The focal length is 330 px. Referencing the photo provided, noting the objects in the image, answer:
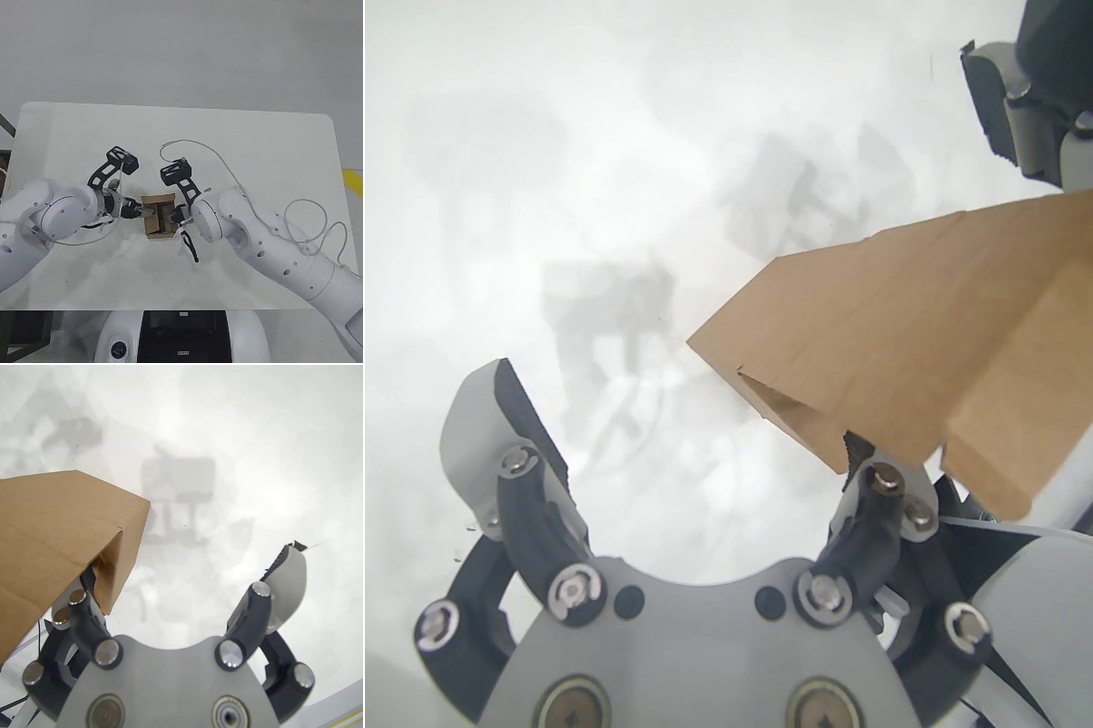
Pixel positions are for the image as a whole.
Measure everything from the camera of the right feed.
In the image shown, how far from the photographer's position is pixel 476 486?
0.077 m

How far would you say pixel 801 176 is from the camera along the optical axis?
206 mm

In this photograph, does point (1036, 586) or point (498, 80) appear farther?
point (1036, 586)

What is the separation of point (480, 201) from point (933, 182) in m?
0.291

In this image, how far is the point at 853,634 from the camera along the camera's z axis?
0.055 m

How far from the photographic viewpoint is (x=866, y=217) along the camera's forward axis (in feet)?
0.753

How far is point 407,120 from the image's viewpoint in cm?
12.9

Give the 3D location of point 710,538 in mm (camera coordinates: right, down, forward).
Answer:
(-13, 128, 237)

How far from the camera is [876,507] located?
0.077 meters

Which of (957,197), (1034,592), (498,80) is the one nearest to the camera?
(498,80)

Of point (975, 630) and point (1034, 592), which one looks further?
point (1034, 592)

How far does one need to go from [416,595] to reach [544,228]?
0.231 meters

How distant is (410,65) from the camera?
12.5cm

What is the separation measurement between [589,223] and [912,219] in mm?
222

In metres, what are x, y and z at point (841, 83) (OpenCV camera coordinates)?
(0.070, -0.174, 0.203)

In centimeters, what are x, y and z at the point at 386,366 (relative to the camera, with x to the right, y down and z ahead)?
(-17.2, 0.1, 14.5)

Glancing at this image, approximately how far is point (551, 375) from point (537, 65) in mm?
154

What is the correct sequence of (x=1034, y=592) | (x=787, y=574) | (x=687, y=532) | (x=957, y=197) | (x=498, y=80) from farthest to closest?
(x=1034, y=592) > (x=957, y=197) > (x=687, y=532) > (x=498, y=80) > (x=787, y=574)

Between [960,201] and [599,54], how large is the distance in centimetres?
26.6

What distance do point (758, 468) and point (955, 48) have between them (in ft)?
1.102

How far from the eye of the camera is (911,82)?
8.73 inches

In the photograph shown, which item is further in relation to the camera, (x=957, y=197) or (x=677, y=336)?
(x=957, y=197)

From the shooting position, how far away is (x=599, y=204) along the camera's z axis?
0.168m
